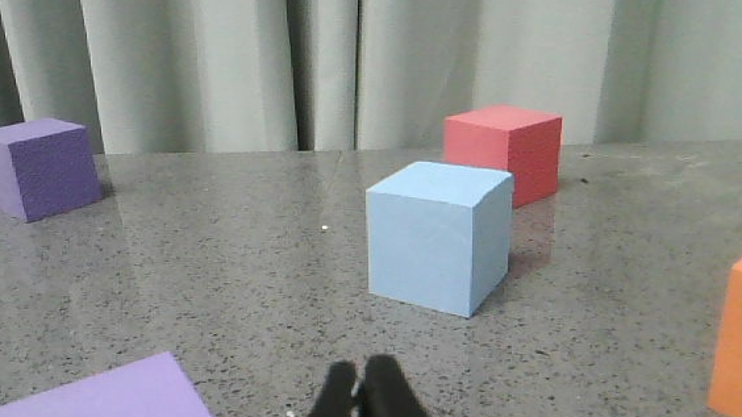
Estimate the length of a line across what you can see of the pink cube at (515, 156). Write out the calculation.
Physical size ≈ 8.4 cm
Opposite edges: (445, 150), (558, 160)
Size in the image = sqrt((558 - 445)^2 + (160 - 150)^2) = 113 px
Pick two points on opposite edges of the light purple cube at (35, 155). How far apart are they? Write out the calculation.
Physical size ≈ 7.5 cm
Opposite edges: (27, 123), (50, 215)
Size in the image = sqrt((50 - 27)^2 + (215 - 123)^2) = 95 px
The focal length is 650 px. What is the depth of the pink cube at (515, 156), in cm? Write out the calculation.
Distance = focal length * physical size / size in the image = 650 * 8.4 / 113 = 48.3 cm
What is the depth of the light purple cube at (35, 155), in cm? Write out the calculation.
Distance = focal length * physical size / size in the image = 650 * 7.5 / 95 = 51.3 cm
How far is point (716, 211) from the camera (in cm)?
45.1
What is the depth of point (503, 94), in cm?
63.0
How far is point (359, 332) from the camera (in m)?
0.322
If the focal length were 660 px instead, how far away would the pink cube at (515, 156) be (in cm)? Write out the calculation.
Distance = focal length * physical size / size in the image = 660 * 8.4 / 113 = 49.1 cm
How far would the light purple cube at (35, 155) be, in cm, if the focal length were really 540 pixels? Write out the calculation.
Distance = focal length * physical size / size in the image = 540 * 7.5 / 95 = 42.6 cm
